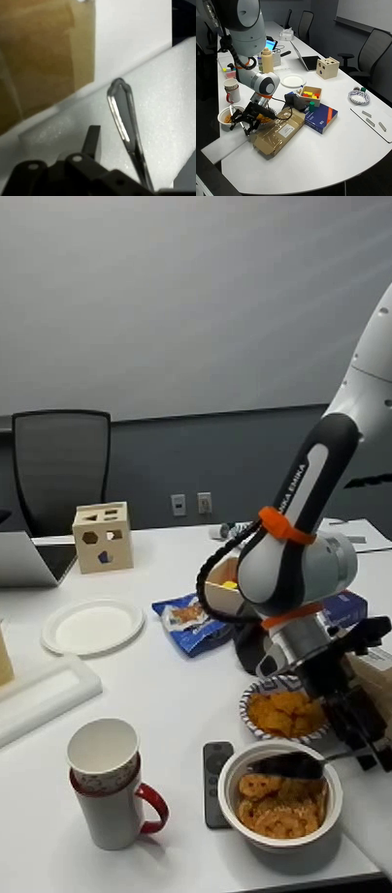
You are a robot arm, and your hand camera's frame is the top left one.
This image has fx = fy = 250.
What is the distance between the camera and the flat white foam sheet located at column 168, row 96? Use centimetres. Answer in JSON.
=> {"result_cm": 23.2}
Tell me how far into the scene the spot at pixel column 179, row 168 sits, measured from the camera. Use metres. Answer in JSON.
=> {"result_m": 0.236}
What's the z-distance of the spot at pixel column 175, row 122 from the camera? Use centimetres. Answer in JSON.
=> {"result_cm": 23.8}
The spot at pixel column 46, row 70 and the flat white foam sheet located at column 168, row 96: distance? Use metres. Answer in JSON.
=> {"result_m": 0.129}
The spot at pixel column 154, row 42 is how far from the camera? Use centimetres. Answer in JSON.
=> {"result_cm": 23.5}
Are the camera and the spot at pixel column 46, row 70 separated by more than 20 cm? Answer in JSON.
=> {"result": false}
